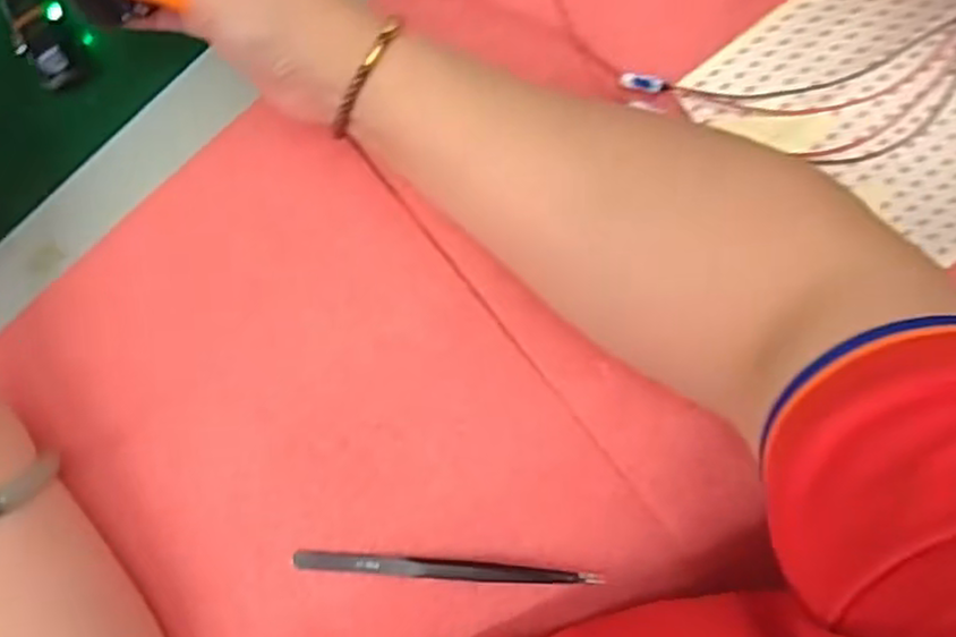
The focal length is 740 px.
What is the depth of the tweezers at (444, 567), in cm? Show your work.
Opposite edges: (293, 560), (597, 579)
True size across the view ≈ 13.7 cm
Size in pixels = √((597 − 293)² + (579 − 560)²) = 305 px
Distance = focal length × true size ÷ size in pixels = 740 × 13.7 ÷ 305 = 33.2 cm
